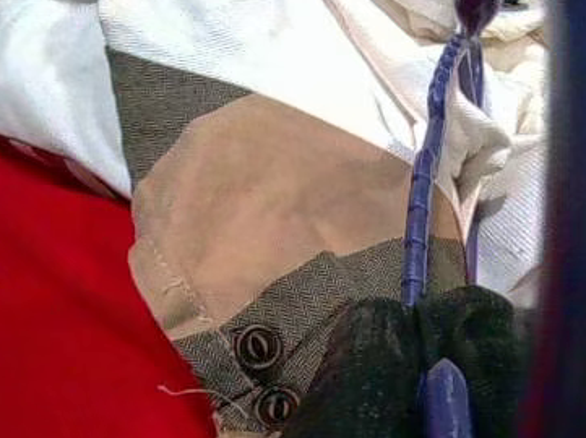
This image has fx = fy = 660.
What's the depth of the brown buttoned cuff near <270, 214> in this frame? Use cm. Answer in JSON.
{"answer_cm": 15.9}
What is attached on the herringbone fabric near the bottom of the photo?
Dark round buttons
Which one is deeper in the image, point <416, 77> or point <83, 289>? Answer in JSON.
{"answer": "point <416, 77>"}
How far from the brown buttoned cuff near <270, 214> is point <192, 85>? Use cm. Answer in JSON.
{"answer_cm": 4.9}
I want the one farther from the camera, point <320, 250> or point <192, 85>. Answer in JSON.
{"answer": "point <192, 85>"}
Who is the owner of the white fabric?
The photo cannot show that.
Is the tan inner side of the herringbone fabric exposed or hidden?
Exposed
